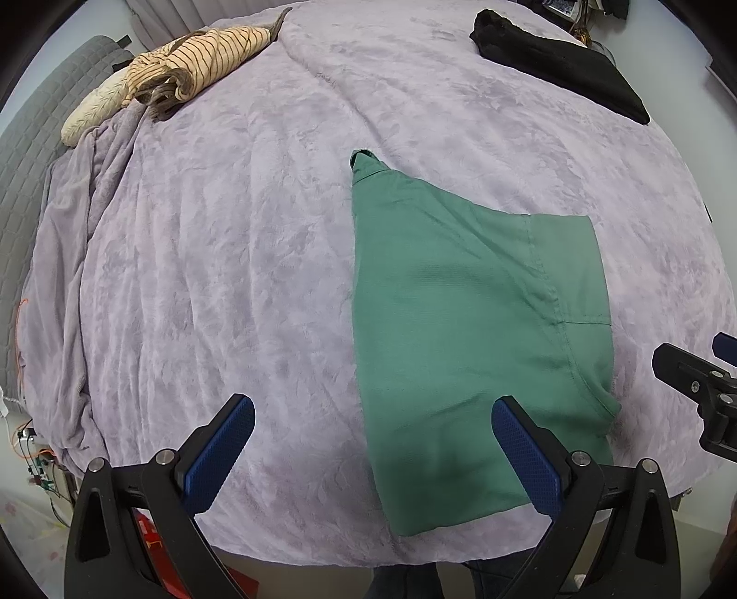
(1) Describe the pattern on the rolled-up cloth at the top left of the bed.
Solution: dark stripes on beige
(2) Say which is more distant from the camera: the point at (386, 423) or the point at (334, 193).
Solution: The point at (334, 193) is more distant.
(3) Of the bed located at (230, 254) and the green garment located at (460, 322), which has the smaller depth?
Solution: The closer one is the green garment.
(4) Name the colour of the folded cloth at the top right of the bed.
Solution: black
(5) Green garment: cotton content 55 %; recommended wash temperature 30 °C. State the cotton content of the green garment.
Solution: The green garment's cotton content is 55 %.
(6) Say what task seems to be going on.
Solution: folding clothes on a bed
(7) Tell me how far it is between the green garment located at (460, 322) and the bed located at (230, 254).
Solution: Just about 10.9in.
